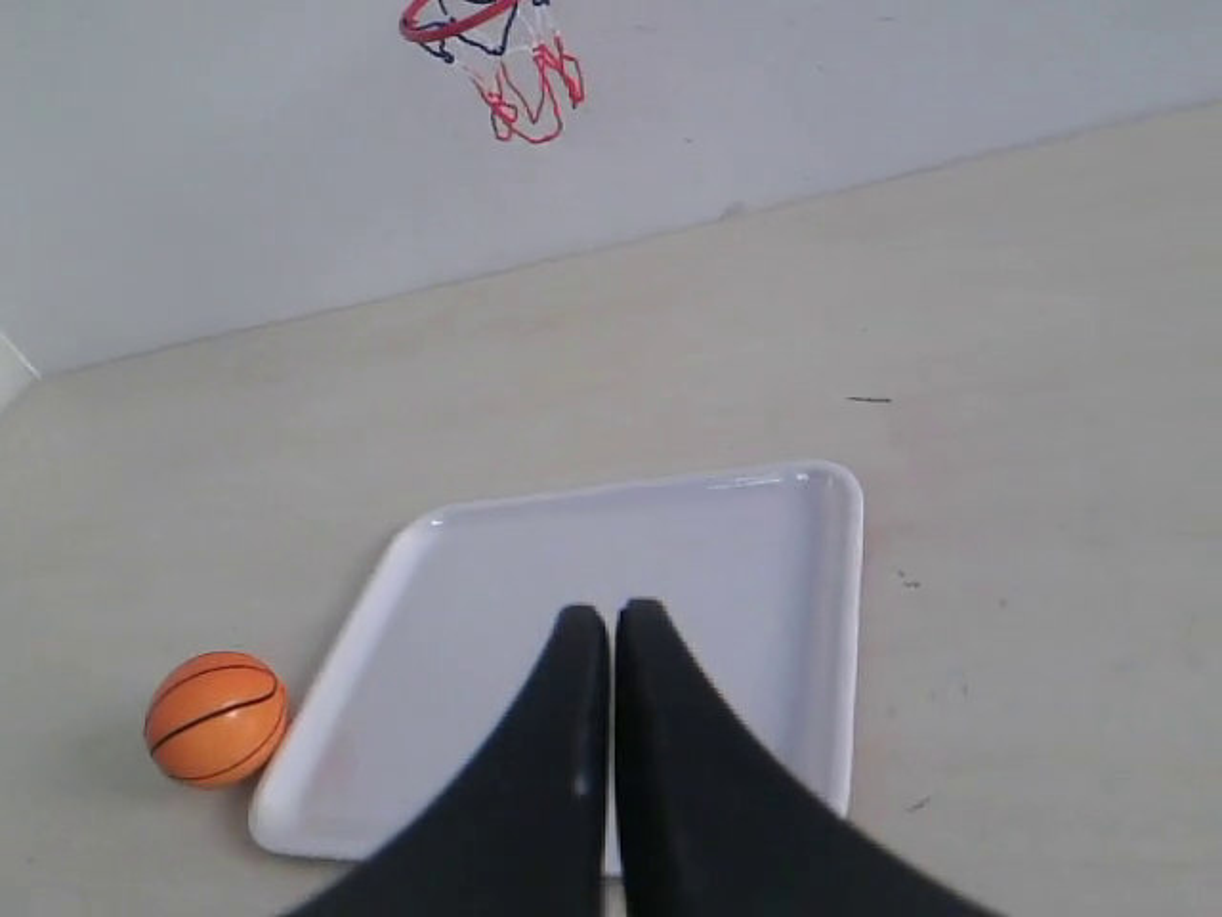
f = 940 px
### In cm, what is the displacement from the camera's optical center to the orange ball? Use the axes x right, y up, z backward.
(-16.9, -13.0, -41.1)

